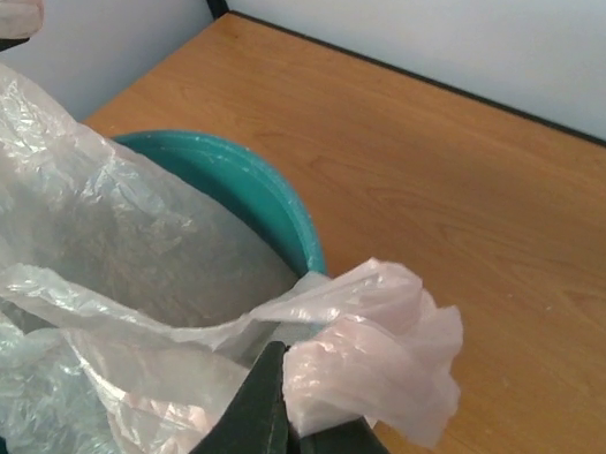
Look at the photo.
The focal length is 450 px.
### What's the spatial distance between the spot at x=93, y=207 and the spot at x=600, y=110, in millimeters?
552 mm

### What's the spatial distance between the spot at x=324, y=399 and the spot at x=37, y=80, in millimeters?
870 mm

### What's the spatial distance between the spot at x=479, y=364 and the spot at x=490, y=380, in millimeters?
16 mm

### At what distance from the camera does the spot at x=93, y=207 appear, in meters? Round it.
0.22 m

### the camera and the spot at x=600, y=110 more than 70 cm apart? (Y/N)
N

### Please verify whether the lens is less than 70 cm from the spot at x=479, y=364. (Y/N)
Y

